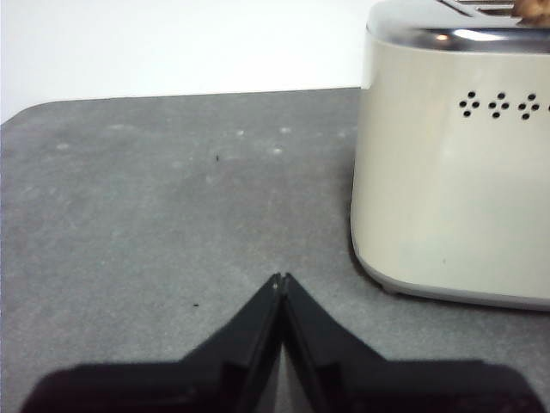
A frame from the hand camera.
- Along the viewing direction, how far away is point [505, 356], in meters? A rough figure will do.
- 0.24 meters.
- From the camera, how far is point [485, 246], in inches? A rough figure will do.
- 9 inches.
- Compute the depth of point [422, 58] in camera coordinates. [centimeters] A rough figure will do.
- 19 centimeters.
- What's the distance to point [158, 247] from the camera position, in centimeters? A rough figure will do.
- 34 centimeters.
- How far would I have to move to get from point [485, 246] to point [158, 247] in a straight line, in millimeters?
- 249 millimeters.
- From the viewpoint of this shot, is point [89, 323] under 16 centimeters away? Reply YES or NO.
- NO.
